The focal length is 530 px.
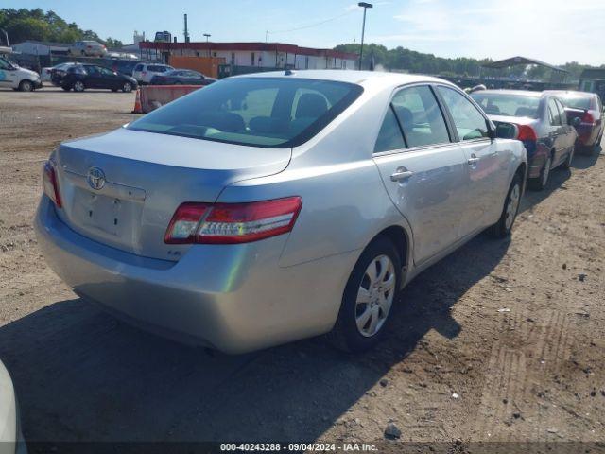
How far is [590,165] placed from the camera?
38.0 feet

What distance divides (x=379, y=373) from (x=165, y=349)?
1.32 metres

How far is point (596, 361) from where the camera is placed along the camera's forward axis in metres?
3.45

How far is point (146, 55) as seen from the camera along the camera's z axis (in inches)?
2606

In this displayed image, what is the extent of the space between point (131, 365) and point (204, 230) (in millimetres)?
1214

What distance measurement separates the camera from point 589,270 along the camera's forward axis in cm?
512

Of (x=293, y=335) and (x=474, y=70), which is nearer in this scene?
(x=293, y=335)

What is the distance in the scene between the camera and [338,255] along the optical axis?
2.79 m

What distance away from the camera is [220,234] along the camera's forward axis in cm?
237

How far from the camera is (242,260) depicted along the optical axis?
236 centimetres

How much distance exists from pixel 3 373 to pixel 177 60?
1986 inches

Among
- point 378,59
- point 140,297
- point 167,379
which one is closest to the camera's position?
point 140,297

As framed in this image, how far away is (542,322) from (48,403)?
333cm

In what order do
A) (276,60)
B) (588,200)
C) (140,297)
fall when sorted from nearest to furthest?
(140,297)
(588,200)
(276,60)

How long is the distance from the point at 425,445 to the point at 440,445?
2.8 inches

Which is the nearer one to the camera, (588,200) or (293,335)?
(293,335)

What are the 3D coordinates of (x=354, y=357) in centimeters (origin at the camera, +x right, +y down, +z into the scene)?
(32, 82, 331)

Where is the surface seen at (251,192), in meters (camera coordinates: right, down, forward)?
(-0.23, -0.16, 2.41)

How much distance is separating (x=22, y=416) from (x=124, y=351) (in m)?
0.71

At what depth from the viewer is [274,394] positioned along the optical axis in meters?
2.92

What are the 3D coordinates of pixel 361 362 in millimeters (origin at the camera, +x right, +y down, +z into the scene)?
(364, 836, 3277)

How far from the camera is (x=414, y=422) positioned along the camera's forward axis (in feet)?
9.08

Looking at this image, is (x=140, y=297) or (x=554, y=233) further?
(x=554, y=233)
